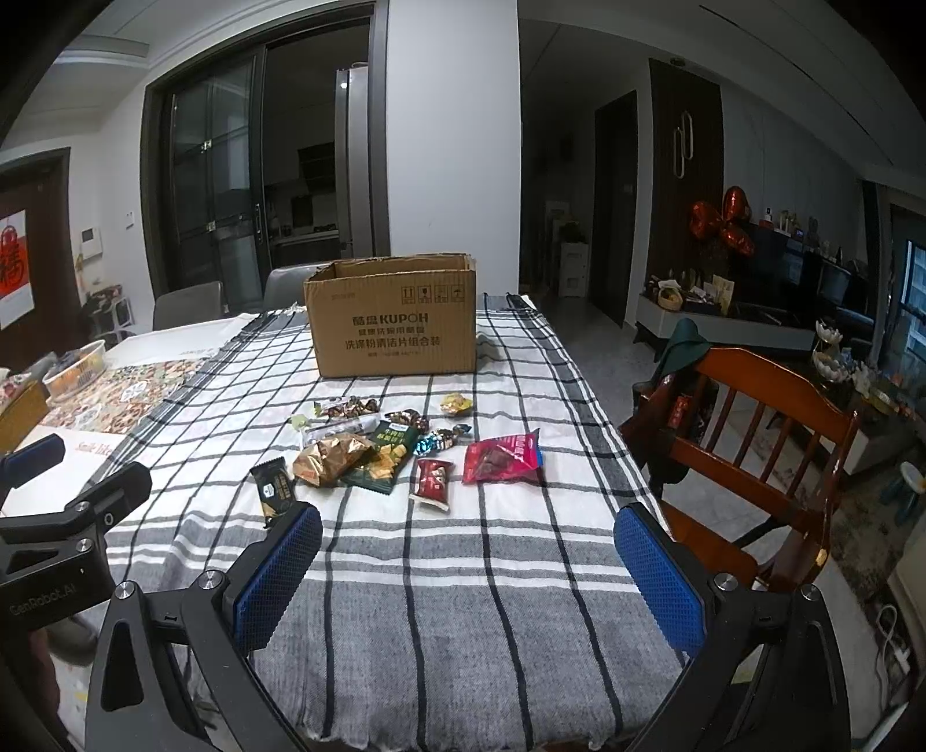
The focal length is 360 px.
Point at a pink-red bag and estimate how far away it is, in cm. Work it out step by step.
Pixel: (504, 460)
Edge pixels: (464, 465), (541, 452)
Apparent span = √((541 − 464)² + (465 − 452)²) = 78 px
Real span ≈ 7.4 cm
Distance = focal length × real span / apparent span = 360 × 7.4 / 78 = 34.2 cm
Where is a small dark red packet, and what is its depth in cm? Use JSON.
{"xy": [433, 483], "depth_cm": 30.2}
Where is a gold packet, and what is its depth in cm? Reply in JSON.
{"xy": [333, 457], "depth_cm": 31.2}
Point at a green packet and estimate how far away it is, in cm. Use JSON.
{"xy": [385, 460], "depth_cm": 33.5}
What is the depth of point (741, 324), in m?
2.065
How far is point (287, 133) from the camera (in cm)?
265.8
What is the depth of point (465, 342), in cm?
48.6
